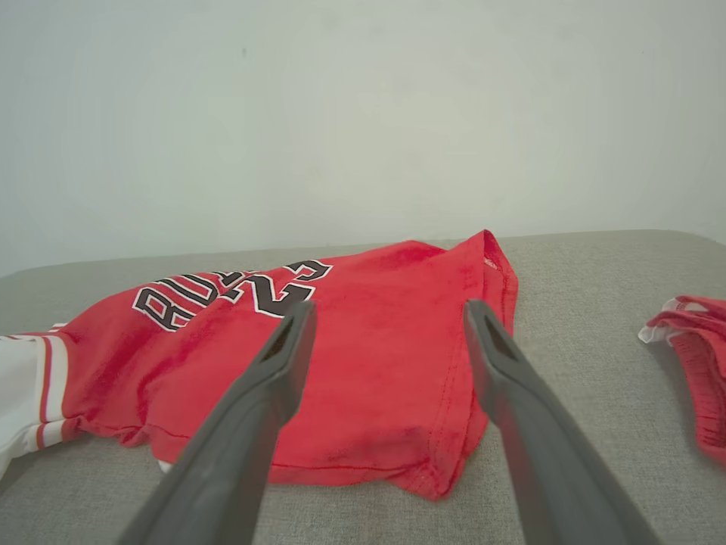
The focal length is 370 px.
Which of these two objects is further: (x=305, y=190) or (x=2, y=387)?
(x=305, y=190)

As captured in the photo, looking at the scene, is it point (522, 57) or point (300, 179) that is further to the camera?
point (300, 179)

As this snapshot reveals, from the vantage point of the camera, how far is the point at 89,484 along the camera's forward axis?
240mm

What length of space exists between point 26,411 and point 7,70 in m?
0.66

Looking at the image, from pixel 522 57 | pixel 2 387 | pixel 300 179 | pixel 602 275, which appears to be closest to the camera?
pixel 2 387

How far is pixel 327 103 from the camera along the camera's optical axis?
21.90 inches

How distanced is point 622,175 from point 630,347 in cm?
39.0

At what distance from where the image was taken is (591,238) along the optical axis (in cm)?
43.1

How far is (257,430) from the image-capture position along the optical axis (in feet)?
0.24

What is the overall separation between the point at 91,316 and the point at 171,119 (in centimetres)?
42.2

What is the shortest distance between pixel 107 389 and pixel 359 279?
0.20 meters

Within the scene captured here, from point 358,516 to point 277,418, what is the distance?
0.512 feet

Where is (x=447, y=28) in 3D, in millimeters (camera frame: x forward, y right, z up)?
(479, 112, 324)

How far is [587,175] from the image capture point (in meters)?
0.54

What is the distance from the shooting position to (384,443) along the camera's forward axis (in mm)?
199

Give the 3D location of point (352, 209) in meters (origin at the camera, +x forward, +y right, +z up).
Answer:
(0.639, -0.017, 0.108)

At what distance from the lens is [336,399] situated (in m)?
0.23

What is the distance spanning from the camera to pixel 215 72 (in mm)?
562

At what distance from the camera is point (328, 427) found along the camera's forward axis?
212 mm

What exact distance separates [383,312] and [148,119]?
548 mm

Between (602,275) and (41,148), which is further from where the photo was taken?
(41,148)

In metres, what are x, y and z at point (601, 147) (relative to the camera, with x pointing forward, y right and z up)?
(0.516, 0.353, 0.185)

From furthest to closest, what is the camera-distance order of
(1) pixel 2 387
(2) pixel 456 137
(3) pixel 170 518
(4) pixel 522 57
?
1. (2) pixel 456 137
2. (4) pixel 522 57
3. (1) pixel 2 387
4. (3) pixel 170 518
